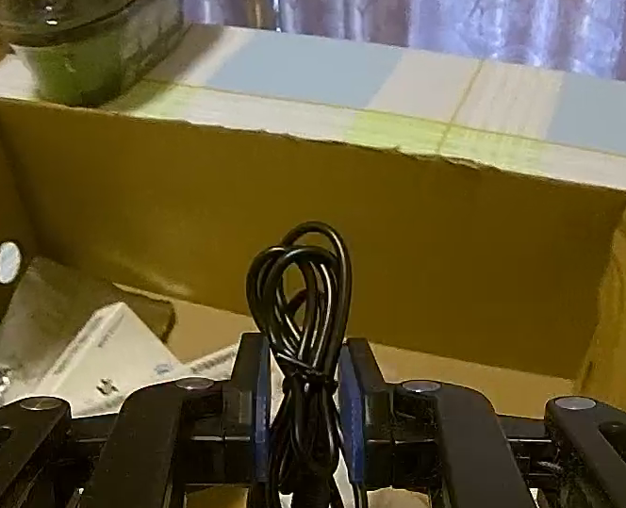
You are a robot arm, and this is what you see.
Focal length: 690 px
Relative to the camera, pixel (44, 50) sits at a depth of 54.1 centimeters.
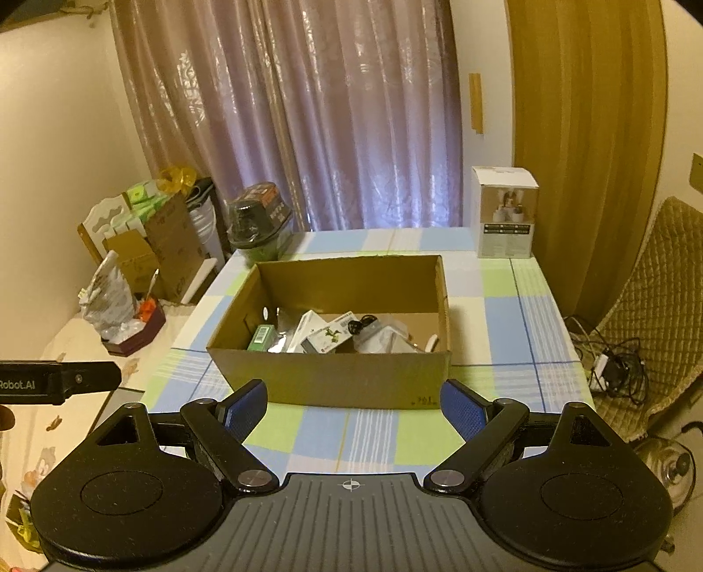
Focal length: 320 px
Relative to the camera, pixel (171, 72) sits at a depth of 133.1 centimeters.
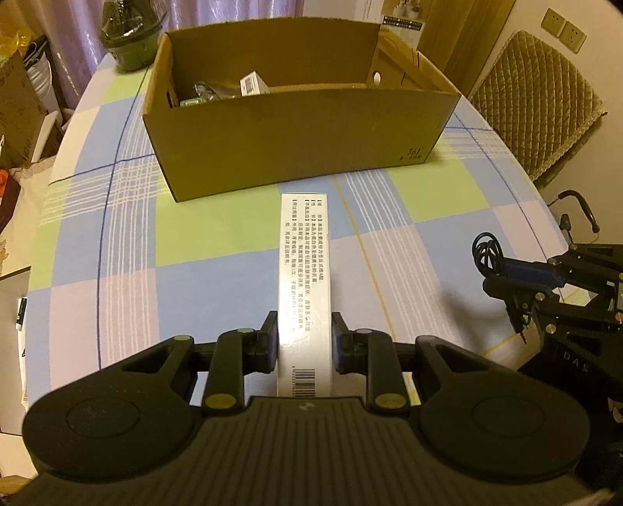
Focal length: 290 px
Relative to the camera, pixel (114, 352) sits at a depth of 23.8 centimeters.
